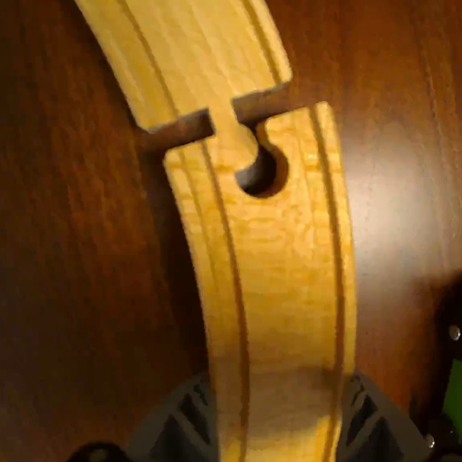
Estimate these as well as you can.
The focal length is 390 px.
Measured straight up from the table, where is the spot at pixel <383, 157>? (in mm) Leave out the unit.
0
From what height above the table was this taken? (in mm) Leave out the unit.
112
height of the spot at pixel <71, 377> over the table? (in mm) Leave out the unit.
0
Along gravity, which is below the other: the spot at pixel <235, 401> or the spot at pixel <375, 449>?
spot at pixel <235, 401>
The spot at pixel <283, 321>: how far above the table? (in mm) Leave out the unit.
17
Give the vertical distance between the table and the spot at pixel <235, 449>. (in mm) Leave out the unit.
16
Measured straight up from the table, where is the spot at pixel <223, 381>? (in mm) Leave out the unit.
17
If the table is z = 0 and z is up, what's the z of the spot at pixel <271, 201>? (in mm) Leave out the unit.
17
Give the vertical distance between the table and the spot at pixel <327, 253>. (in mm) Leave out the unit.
17
